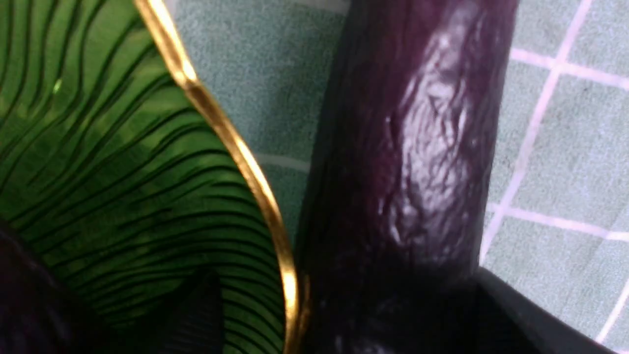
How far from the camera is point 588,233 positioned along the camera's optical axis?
0.12 meters

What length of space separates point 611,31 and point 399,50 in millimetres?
58

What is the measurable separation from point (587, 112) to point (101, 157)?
0.11 metres

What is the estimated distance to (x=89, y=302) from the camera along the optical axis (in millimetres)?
110

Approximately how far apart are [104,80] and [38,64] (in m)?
0.01

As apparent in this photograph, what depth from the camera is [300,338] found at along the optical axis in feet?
0.31

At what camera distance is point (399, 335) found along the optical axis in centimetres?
9.0

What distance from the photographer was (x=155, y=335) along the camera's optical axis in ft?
0.28

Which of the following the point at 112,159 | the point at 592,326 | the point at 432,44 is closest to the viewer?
the point at 432,44

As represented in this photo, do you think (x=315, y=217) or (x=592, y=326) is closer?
(x=315, y=217)

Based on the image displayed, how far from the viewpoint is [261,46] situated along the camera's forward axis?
0.10 meters

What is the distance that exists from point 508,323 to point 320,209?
4.3 centimetres

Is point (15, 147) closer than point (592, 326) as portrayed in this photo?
Yes

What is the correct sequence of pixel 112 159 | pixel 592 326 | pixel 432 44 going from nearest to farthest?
pixel 432 44, pixel 112 159, pixel 592 326

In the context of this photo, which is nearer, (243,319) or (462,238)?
(462,238)

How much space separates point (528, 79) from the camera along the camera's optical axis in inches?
4.09

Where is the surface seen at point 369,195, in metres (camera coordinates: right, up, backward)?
(0.009, -0.002, -0.084)

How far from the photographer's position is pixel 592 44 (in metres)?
0.10

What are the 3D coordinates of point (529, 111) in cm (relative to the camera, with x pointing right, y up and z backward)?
(4.9, 1.7, -10.7)

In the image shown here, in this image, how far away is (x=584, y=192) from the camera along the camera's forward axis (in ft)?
0.38

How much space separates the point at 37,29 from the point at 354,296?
0.08 meters

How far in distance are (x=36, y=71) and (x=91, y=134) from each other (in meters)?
0.02

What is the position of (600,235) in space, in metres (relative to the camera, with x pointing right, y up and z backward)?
(0.074, -0.013, -0.120)
